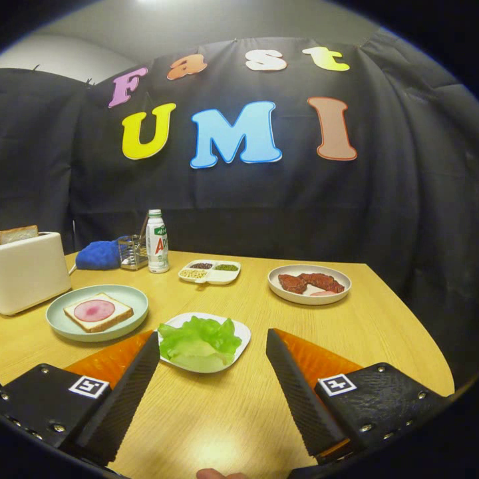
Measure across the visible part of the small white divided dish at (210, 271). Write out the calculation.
Actual span ≈ 16.5 cm
Edges: (180, 271), (239, 273)
Span in the image = √((239 - 180)² + (273 - 271)²) = 59 px
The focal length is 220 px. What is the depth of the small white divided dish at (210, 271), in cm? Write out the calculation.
Depth = focal length · actual span / span in the image = 220 · 16.5 / 59 = 61.5 cm
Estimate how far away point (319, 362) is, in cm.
9.0
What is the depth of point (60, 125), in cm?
85.7
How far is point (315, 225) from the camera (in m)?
0.70
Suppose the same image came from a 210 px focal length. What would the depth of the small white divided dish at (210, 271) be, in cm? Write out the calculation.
Depth = focal length · actual span / span in the image = 210 · 16.5 / 59 = 58.7 cm
